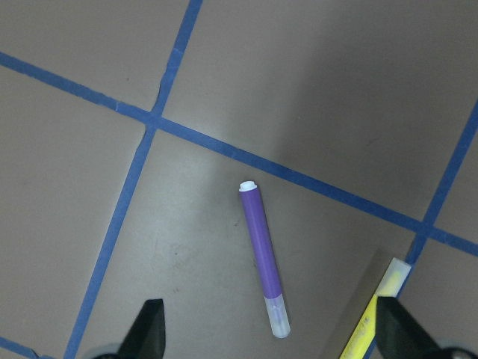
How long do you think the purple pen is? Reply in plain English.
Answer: Around 134 mm long.
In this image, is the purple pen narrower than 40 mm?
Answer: Yes
